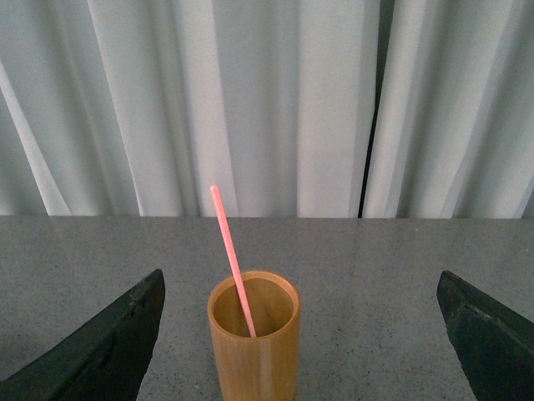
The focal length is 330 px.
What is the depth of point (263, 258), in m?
0.545
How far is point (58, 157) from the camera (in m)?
0.601
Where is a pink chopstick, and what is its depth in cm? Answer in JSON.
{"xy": [215, 194], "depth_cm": 30.5}
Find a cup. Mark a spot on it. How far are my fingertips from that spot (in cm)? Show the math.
Where the fingertips would meet: at (293, 279), depth ≈ 10.0 cm
Cup: at (256, 368), depth ≈ 27.2 cm
Forward = object depth - fingertip depth = 27.2 - 10.0 = 17.2 cm
Right of the fingertips ≈ -1.7 cm
Down from the fingertips ≈ 11.1 cm
Straight-line distance = √(forward² + right² + down²) = √(17.2² + (-1.7)² + 11.1²) = 20.5 cm
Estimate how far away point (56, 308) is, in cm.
45.6
